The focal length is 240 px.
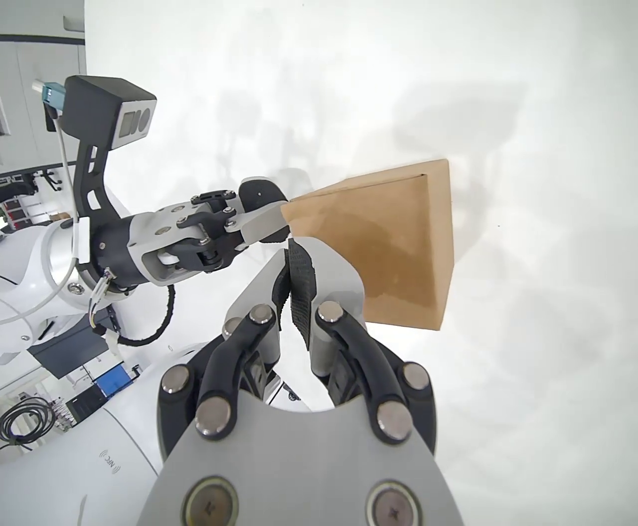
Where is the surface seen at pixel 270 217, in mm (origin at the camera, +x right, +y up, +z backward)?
(-32, 29, -188)

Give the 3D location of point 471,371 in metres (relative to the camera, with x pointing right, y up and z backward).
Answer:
(0.146, -0.107, -0.209)

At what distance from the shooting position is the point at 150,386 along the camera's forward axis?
42.8 centimetres

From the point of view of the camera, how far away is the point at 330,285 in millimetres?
90

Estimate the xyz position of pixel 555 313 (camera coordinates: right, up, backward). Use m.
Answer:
(0.171, -0.041, -0.155)

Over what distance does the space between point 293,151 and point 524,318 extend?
0.771ft

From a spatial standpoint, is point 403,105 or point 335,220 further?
point 403,105

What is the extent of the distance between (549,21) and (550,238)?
0.12 metres

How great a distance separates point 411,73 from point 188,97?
9.90 inches

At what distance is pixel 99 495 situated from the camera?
29.6 cm

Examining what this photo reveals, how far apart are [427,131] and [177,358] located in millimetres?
585

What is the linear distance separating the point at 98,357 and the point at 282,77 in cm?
596.2

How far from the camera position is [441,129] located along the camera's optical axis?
15.4 centimetres

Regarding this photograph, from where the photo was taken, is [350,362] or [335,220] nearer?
[350,362]

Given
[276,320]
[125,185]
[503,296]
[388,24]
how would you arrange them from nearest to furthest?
[276,320], [388,24], [503,296], [125,185]

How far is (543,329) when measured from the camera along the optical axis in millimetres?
163

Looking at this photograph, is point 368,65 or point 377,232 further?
point 368,65

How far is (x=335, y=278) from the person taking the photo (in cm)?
9.4

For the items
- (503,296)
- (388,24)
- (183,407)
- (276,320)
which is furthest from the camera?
(503,296)

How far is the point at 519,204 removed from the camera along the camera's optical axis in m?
0.14

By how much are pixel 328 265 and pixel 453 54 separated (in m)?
0.15

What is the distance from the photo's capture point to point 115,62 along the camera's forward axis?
0.32 metres

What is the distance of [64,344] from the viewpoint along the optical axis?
3.54 metres
